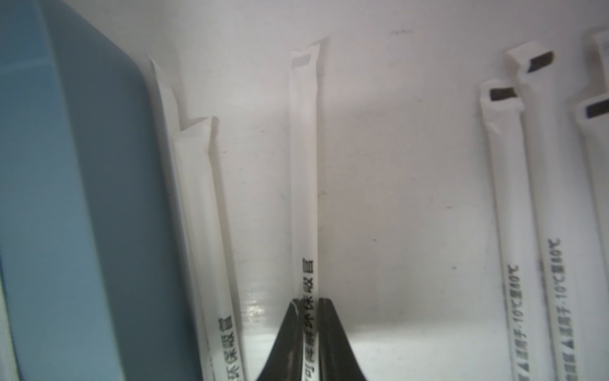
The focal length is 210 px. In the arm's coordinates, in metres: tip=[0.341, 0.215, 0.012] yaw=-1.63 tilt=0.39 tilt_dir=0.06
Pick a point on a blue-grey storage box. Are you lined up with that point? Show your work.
Blue-grey storage box: pixel (62, 134)
Going straight down, the gripper lands at: (305, 312)
Offset right in the picture ≈ -0.060 m
Offset up in the picture ≈ 0.067 m
Picture right, in the arm's axes = (cos(yaw), sin(yaw)) = (cos(-1.63), sin(-1.63)) = (-0.059, -0.998)
Picture up, in the arm's axes = (-sin(yaw), cos(yaw)) = (0.998, -0.059)
Move = offset right × picture right + offset up × picture up = -0.060 × (-0.059, -0.998) + 0.067 × (0.998, -0.059) = (0.070, 0.056) m
Goal = tip + move = (0.341, 0.215) + (0.070, 0.056) = (0.411, 0.271) m
Length of the move = √(0.070² + 0.056²) = 0.090 m
Lined up (within 0.02 m)? 0.090 ≥ 0.02, so no
